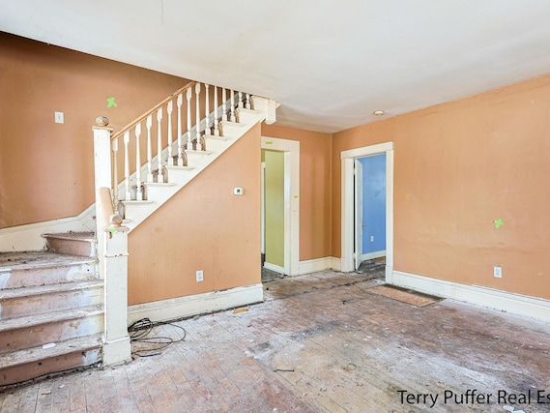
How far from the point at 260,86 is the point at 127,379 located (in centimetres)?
297

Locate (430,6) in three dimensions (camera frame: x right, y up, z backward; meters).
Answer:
(1.03, 1.32, -1.92)

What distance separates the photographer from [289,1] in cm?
188

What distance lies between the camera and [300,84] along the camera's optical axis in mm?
3223

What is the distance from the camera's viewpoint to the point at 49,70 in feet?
10.8

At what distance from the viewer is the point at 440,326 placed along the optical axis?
2.96 meters

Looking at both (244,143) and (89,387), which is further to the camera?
(244,143)

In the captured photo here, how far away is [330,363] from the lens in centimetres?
231

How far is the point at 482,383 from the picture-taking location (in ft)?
6.62

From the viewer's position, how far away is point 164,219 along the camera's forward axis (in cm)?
319

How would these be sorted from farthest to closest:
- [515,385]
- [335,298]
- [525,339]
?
[335,298], [525,339], [515,385]

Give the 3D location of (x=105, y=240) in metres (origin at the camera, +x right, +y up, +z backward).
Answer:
(-1.26, -0.25, -2.23)

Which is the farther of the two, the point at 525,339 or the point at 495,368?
the point at 525,339

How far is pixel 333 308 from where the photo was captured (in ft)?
11.5

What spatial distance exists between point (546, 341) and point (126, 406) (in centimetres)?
344

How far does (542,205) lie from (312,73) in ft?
9.09

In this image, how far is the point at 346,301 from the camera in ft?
12.3

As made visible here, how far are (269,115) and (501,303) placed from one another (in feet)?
11.6

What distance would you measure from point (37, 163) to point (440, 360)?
432 centimetres

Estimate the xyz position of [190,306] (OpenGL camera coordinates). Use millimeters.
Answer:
(-939, -1116, -3320)

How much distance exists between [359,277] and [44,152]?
4613mm

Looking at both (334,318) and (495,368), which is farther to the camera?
(334,318)

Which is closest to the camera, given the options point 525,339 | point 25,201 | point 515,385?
point 515,385
